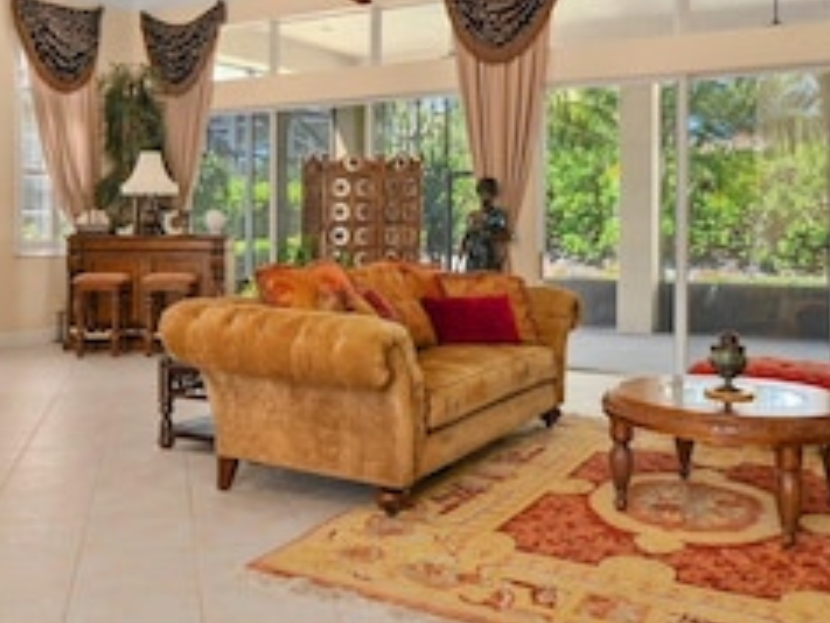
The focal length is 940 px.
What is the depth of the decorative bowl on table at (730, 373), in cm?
367.8
